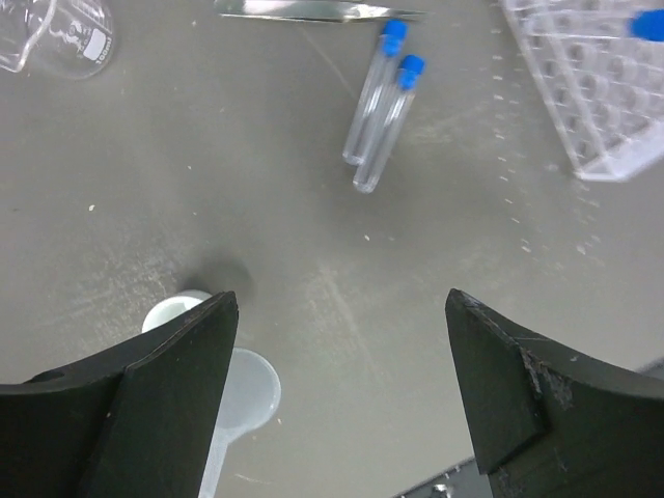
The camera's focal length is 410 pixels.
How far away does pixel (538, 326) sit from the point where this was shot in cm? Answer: 29.2 cm
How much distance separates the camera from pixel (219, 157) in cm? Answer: 24.4 cm
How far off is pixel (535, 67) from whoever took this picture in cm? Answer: 25.5 cm
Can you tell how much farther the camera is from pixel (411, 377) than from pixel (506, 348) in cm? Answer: 19.5 cm
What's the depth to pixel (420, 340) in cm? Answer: 28.3 cm
